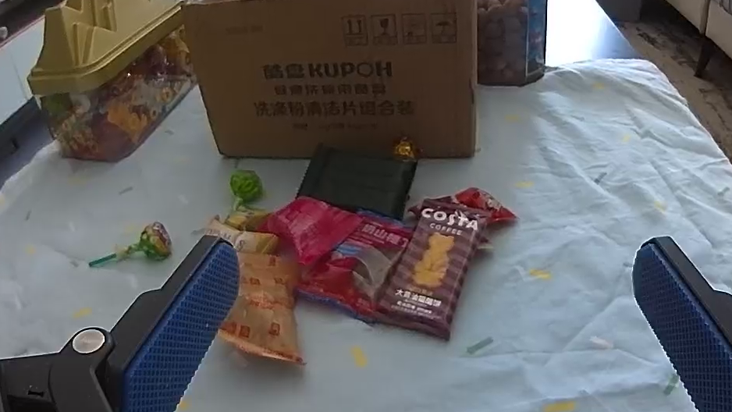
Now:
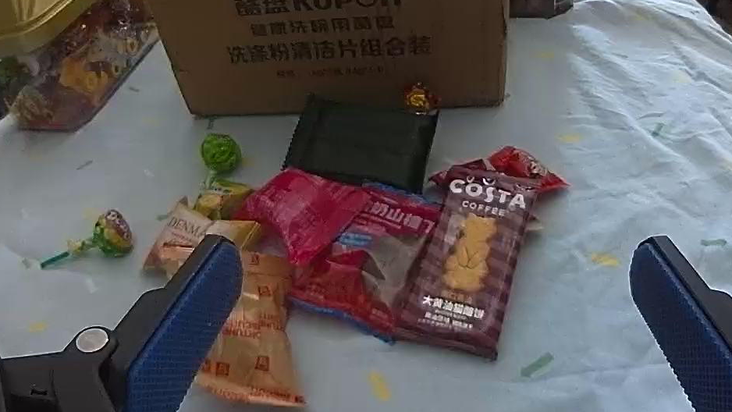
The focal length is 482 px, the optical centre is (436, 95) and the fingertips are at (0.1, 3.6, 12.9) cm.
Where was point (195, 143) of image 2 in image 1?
[225, 176]
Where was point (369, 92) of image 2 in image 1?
[365, 143]
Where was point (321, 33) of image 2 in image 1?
[330, 96]
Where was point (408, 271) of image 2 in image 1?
[387, 272]
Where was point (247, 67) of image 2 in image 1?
[269, 119]
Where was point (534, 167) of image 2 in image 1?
[490, 203]
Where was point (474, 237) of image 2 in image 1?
[436, 250]
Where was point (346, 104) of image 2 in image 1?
[347, 152]
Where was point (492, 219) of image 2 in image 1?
[452, 237]
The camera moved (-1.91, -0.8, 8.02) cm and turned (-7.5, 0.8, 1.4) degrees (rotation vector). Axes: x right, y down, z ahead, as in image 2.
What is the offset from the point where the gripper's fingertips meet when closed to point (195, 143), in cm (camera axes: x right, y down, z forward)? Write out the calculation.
Match in image 1: (225, 176)
Lens distortion: too large to triangulate
Depth ≈ 30.6 cm
Right of the camera ≈ -16.8 cm
Down from the camera ≈ 3.3 cm
From the fingertips = (right, down, depth) − fingertips = (-16.8, 3.3, 30.6) − (0.1, 3.6, 12.9) = (-16.9, -0.3, 17.7) cm
Would the fingertips close on that exact spot? no
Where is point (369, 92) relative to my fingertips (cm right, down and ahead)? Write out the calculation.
Match in image 1: (365, 143)
Lens distortion: too large to triangulate
Depth ≈ 31.2 cm
Right of the camera = (x − centre x) × depth ÷ focal length = (369 − 436) × 31.2 ÷ 482 = -4.3 cm
Down from the camera = (y − centre y) × depth ÷ focal length = (92 − 95) × 31.2 ÷ 482 = -0.2 cm
From the fingertips = (right, down, depth) − fingertips = (-4.3, -0.2, 31.2) − (0.1, 3.6, 12.9) = (-4.4, -3.8, 18.3) cm
Would the fingertips close on that exact spot? no
